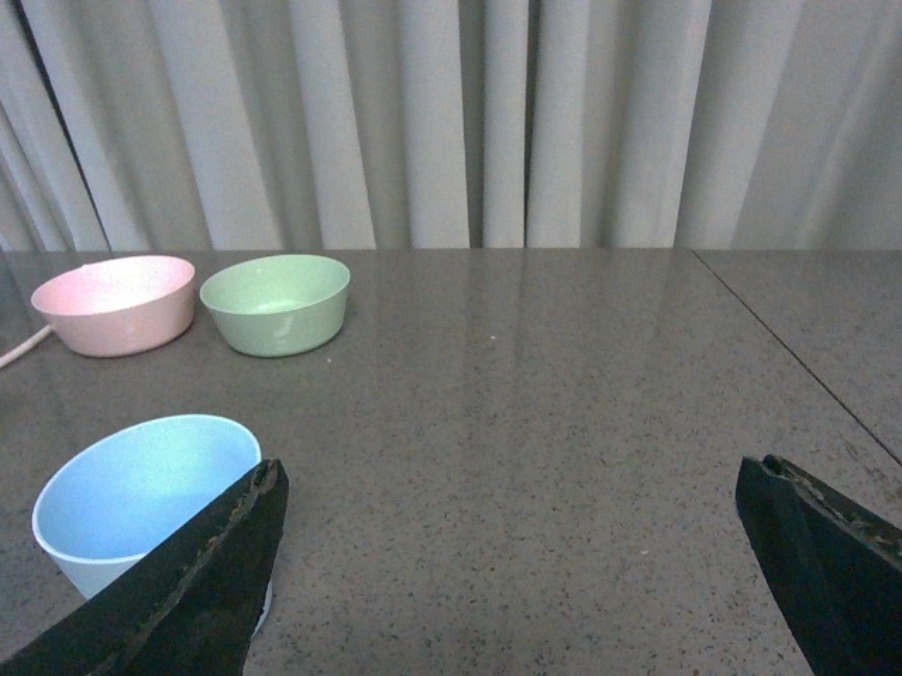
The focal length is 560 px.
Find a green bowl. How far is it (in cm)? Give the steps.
Pixel: (271, 317)
Edge pixels: (213, 315), (345, 296)
Size in the image = √((345 − 213)² + (315 − 296)²) = 133 px
Physical size ≈ 10.0 cm
Distance from the camera = focal length × physical size / size in the image = 560 × 10.0 / 133 = 42.1 cm
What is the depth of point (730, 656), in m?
0.229
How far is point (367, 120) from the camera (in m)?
0.600
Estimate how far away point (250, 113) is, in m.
0.589
